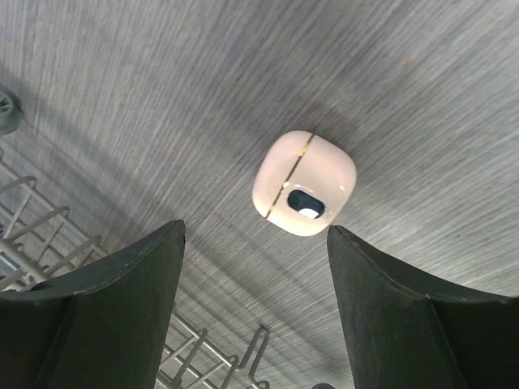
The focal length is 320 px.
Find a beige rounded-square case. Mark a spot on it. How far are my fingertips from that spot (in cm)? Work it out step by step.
Where the fingertips would meet: pixel (254, 232), depth ≈ 14.9 cm
Beige rounded-square case: pixel (304, 182), depth ≈ 14.6 cm
Forward = object depth − fingertip depth = 14.6 − 14.9 = -0.3 cm
Right of the fingertips ≈ 2.3 cm
Down from the fingertips ≈ -2.3 cm
Distance = √(forward² + right² + down²) = √((-0.3)² + 2.3² + (-2.3)²) = 3.3 cm
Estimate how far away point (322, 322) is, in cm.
22.8
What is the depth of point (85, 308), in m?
0.066
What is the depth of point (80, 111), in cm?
20.9
